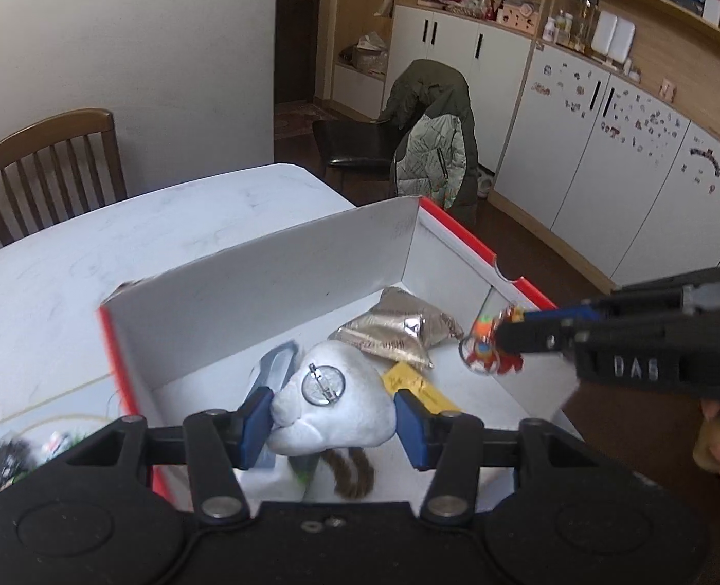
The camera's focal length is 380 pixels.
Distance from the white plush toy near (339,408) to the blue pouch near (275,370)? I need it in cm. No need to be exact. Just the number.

11

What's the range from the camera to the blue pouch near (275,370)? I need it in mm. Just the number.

246

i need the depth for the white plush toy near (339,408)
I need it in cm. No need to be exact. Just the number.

14

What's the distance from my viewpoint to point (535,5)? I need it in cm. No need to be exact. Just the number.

143

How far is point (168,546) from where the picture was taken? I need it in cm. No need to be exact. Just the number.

4

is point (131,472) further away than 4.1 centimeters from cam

yes

